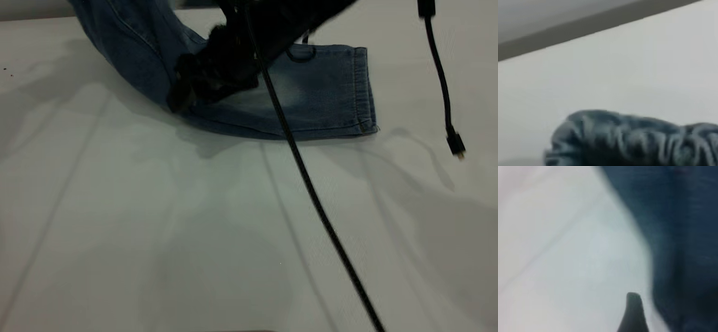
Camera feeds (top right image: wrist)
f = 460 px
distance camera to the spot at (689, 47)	42.8 centimetres
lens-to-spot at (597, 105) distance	36.2 centimetres
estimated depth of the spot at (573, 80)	36.7 centimetres
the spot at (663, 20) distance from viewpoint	43.3 centimetres
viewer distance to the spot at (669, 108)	38.6 centimetres
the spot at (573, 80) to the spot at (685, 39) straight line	12.2 centimetres
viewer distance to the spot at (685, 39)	43.1 centimetres
